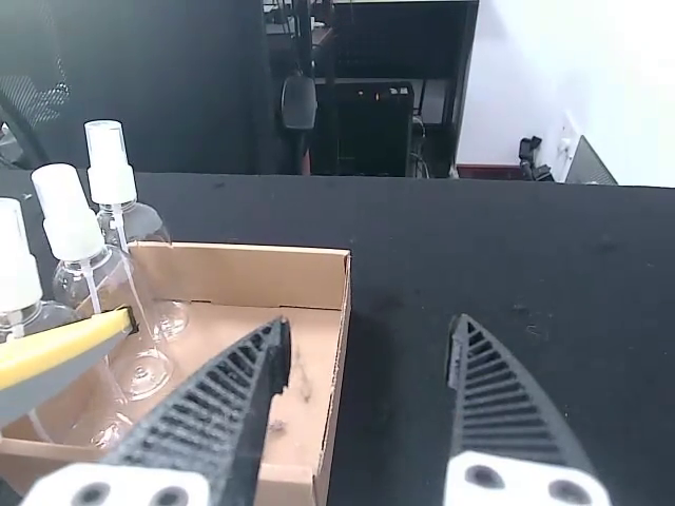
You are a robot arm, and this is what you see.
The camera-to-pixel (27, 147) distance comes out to 29.9 in.
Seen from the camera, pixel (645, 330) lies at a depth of 11.3 in.
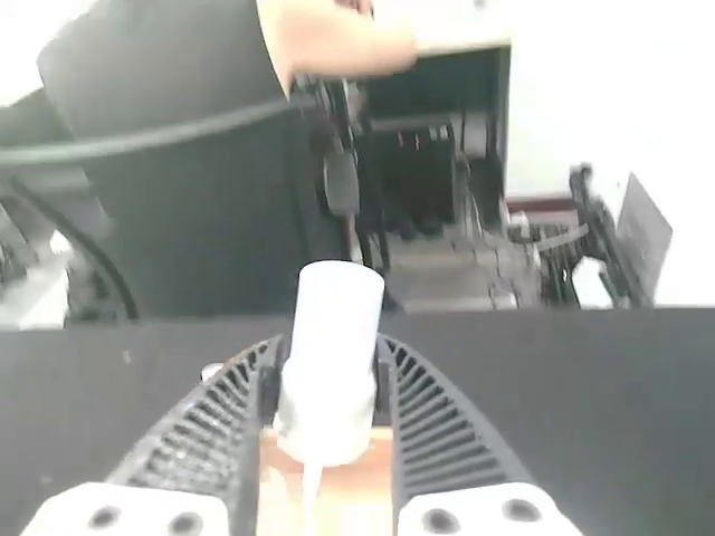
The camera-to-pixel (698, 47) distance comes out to 47.0 in.
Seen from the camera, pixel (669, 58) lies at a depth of 48.8 in.
